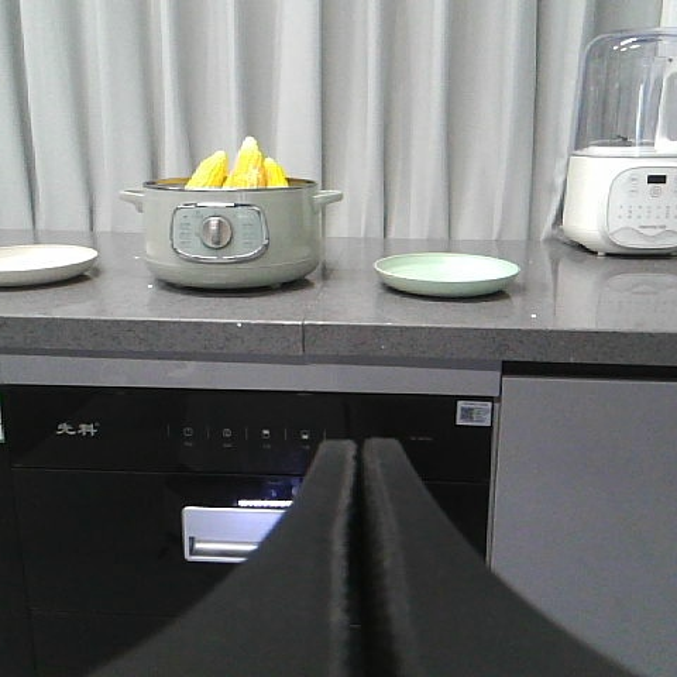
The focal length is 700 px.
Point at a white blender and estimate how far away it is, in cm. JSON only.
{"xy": [635, 162], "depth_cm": 113.2}
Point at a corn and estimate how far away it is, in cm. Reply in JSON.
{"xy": [209, 175], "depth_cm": 101.1}
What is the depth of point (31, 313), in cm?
81.6
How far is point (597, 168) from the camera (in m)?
1.172
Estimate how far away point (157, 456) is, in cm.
85.9
